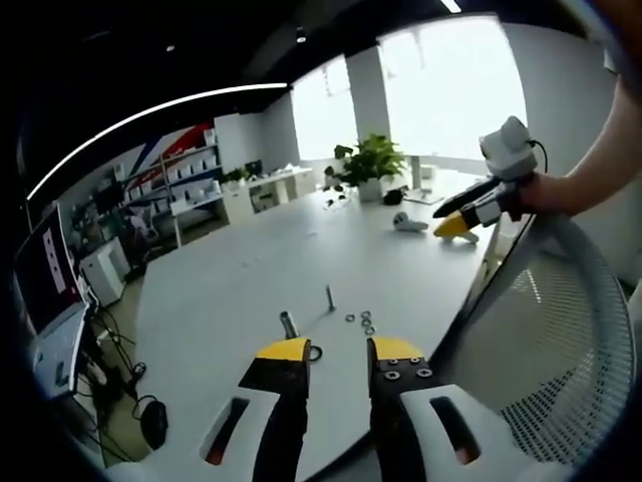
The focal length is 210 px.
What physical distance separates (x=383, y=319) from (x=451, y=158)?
98.02 inches

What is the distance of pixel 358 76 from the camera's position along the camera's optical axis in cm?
226.5

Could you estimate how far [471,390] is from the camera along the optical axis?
0.681ft

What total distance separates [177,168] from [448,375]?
5.86 m

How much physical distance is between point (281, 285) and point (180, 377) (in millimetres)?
341

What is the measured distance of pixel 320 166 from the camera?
4011 mm

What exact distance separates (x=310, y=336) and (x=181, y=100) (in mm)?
4686

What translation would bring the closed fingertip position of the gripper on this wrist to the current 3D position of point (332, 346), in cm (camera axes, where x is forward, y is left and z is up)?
(21.4, 0.4, -12.4)

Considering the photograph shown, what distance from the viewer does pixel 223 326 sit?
40.4 centimetres

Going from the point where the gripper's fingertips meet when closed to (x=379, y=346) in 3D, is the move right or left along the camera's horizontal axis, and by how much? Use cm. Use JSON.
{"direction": "right", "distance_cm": 2.3}

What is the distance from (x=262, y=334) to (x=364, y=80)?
3088mm

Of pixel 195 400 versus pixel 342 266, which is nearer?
pixel 195 400

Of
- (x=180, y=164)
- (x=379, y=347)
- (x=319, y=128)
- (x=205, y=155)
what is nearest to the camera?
(x=379, y=347)

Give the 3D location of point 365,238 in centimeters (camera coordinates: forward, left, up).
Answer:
(70.0, -9.6, 2.3)

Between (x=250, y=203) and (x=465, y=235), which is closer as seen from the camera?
(x=465, y=235)

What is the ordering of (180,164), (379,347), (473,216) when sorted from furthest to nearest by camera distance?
1. (180,164)
2. (473,216)
3. (379,347)

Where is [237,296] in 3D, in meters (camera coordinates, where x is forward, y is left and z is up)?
(0.502, 0.259, -0.133)

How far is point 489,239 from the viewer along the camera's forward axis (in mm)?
570

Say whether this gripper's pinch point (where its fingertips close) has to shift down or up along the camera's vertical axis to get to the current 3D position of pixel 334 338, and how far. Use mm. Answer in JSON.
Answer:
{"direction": "down", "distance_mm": 115}

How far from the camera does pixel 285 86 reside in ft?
12.21

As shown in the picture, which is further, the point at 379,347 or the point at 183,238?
the point at 183,238

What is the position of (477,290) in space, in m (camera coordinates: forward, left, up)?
(0.393, -0.316, -0.101)

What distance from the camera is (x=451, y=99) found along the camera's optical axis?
179.0cm

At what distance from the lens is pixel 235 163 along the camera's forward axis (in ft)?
15.62

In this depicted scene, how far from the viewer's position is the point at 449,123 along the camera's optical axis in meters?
1.96

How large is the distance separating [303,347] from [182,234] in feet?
17.15

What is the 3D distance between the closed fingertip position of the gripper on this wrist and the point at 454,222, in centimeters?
19.2
